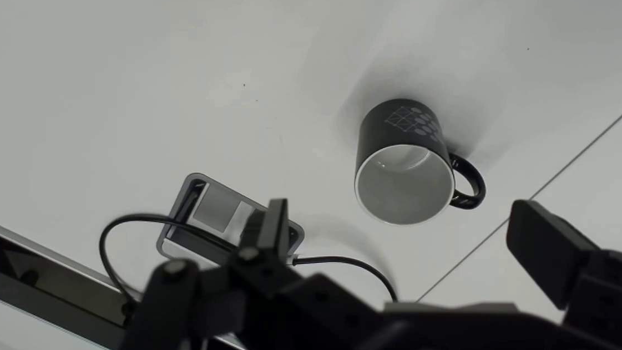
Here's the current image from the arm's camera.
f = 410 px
[INFO] depth order the spot at 148,123 vs the mug at 399,123 - farther: the spot at 148,123
[INFO] the spot at 480,3 depth: 35 centimeters
[INFO] the spot at 475,139 distance to camera: 41 centimeters
[INFO] camera-to-spot at 463,348 distance: 8 centimeters
[INFO] the spot at 480,3 distance from the mug at 399,123: 13 centimeters
[INFO] the spot at 397,17 distance from viewpoint: 37 centimeters
[INFO] camera range to the spot at 18,109: 49 centimeters
